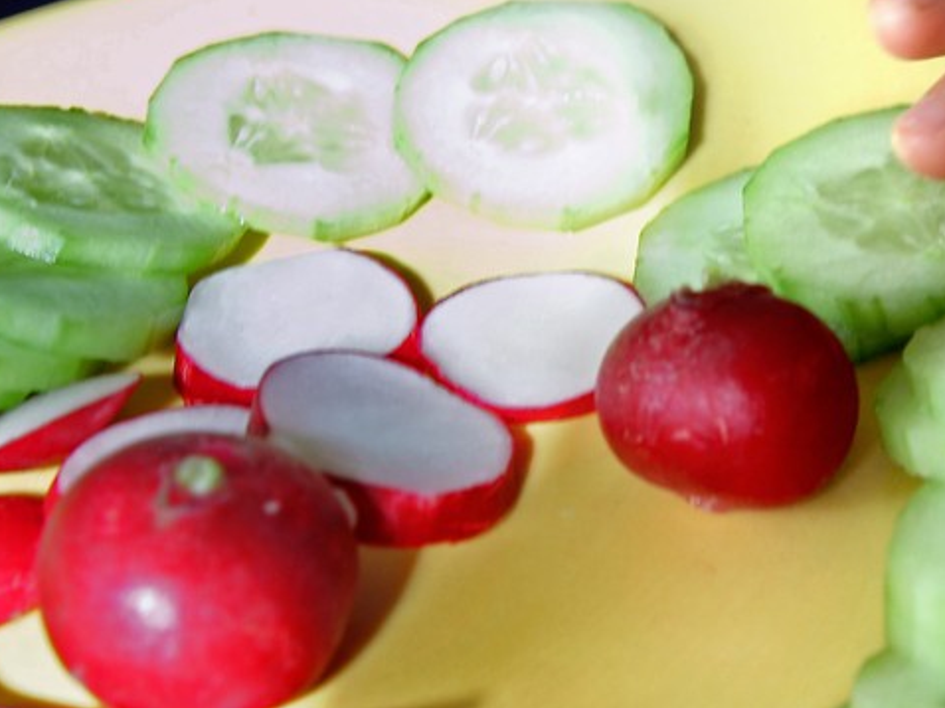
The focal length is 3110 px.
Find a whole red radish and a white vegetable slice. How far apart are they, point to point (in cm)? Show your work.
Whole red radish: pixel (198, 578), depth ≈ 33.3 cm
White vegetable slice: pixel (546, 109), depth ≈ 40.7 cm
Gap across the image ≈ 6.2 cm
Depth gap = 40.7 - 33.3 = 7.4 cm
Total distance = sqrt(gap across the image^2 + depth gap^2) = sqrt(6.2^2 + 7.4^2) = 9.7 cm
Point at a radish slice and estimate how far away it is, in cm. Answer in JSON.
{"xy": [392, 445], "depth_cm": 36.5}
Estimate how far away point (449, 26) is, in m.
0.419
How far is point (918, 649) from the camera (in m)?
0.316
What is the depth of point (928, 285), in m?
0.368
